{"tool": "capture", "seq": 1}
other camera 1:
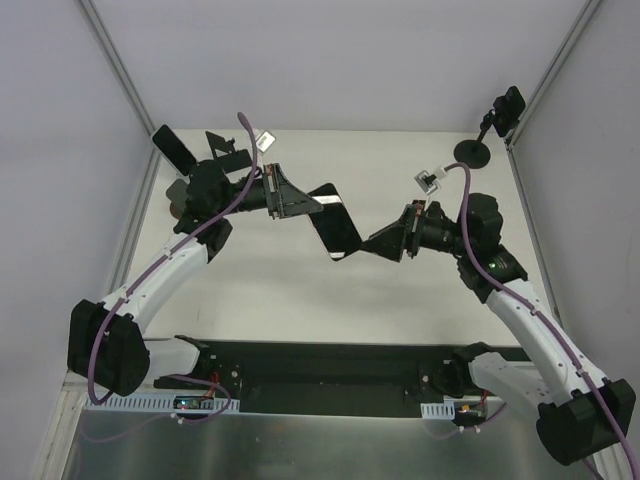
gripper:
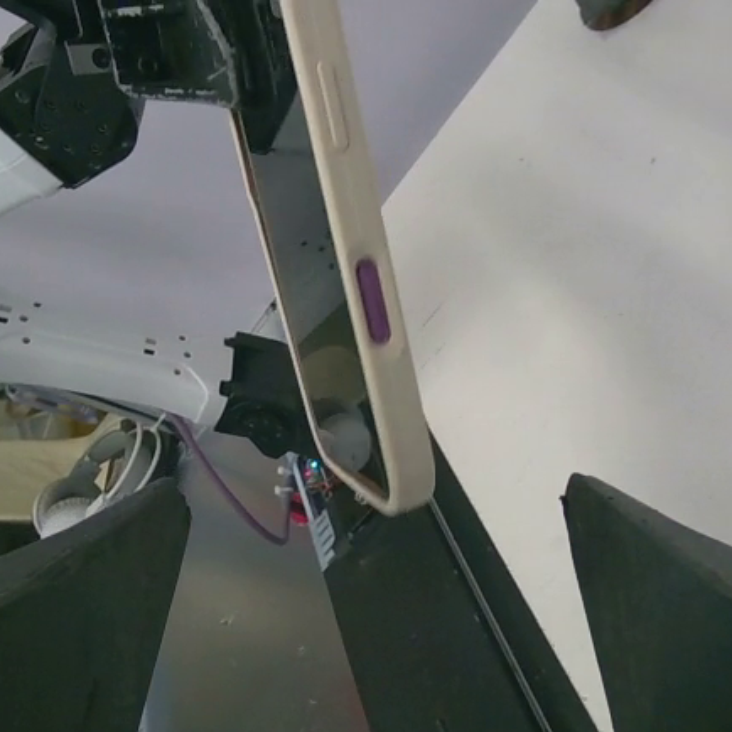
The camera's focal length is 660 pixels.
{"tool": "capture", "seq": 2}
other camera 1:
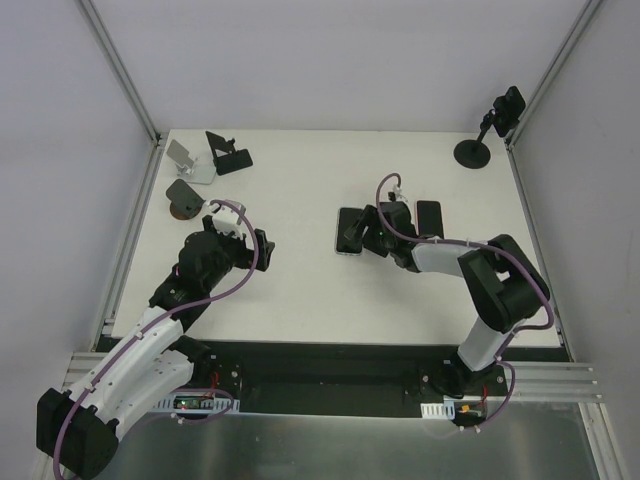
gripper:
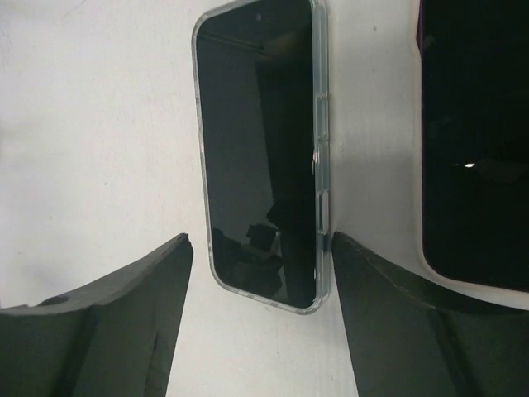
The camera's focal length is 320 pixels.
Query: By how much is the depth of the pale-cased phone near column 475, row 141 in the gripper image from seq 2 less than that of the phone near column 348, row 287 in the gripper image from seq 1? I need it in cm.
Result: 3.6cm
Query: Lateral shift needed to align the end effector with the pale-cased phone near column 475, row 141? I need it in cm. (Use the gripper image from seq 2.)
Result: right: 7.1cm
